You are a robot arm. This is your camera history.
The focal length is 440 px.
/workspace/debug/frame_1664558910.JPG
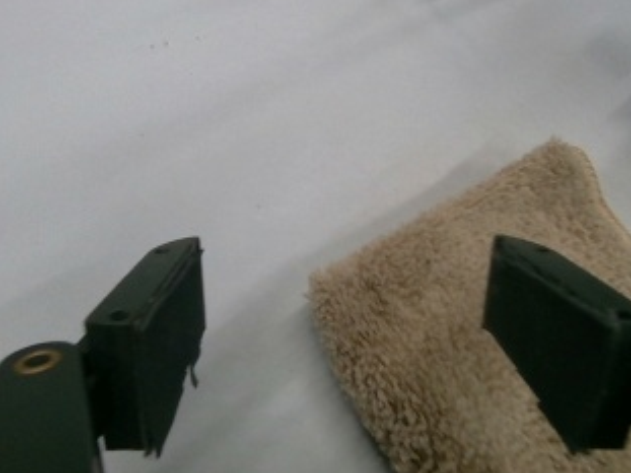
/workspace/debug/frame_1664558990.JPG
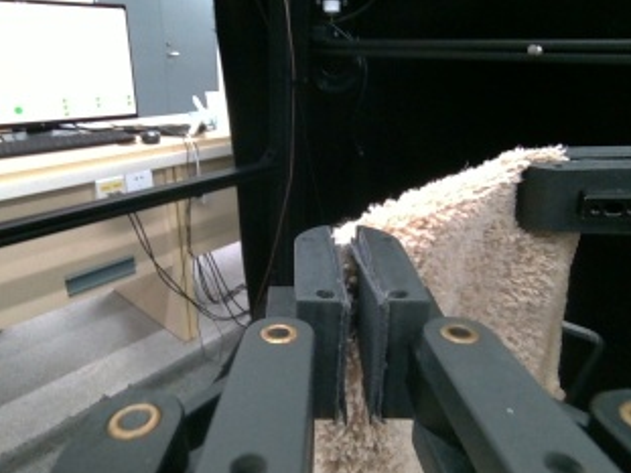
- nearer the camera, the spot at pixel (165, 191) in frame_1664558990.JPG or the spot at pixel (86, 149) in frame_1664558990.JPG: The spot at pixel (165, 191) in frame_1664558990.JPG
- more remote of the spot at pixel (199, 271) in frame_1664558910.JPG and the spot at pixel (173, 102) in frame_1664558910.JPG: The spot at pixel (173, 102) in frame_1664558910.JPG
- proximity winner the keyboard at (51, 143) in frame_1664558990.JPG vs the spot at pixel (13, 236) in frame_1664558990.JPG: The spot at pixel (13, 236) in frame_1664558990.JPG
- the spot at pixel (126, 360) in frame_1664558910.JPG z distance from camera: 6 centimetres
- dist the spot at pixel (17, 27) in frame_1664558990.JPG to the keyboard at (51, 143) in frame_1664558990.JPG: 34 centimetres
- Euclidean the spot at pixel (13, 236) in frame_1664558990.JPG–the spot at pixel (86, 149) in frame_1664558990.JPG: 57 centimetres
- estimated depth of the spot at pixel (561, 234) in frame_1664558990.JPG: 17 centimetres
